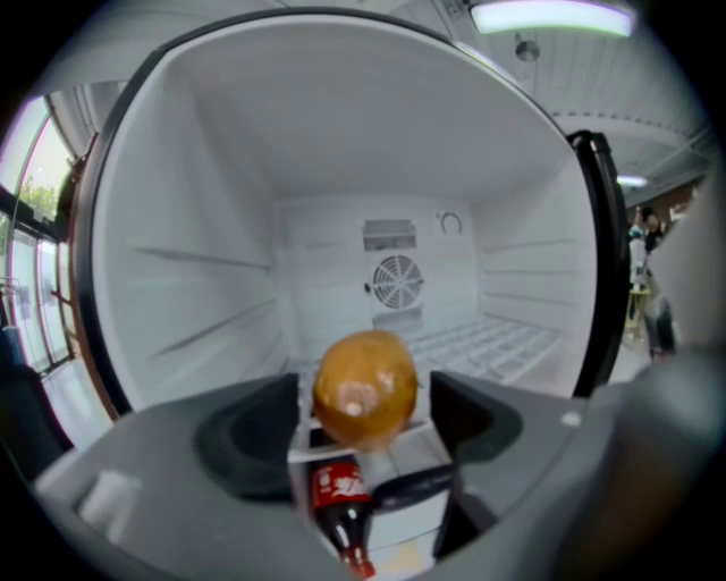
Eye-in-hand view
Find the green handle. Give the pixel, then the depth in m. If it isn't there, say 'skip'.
skip
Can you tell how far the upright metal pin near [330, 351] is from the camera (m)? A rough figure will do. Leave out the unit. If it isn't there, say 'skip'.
skip
